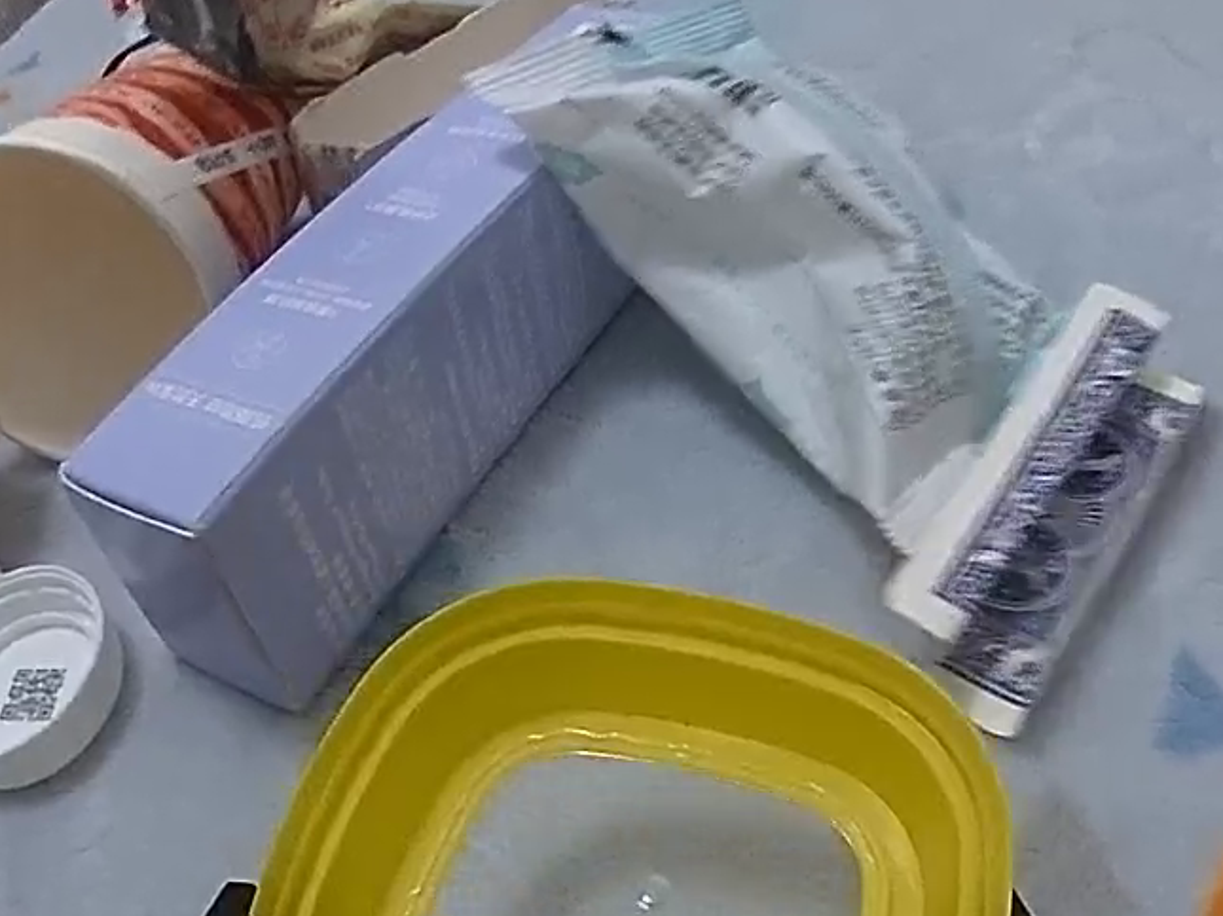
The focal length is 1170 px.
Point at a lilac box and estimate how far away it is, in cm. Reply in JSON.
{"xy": [317, 427], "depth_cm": 15.4}
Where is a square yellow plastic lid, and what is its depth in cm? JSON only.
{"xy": [497, 683], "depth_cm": 13.0}
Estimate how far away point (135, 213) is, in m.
0.174
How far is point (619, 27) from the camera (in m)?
0.212
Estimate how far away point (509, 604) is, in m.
0.129
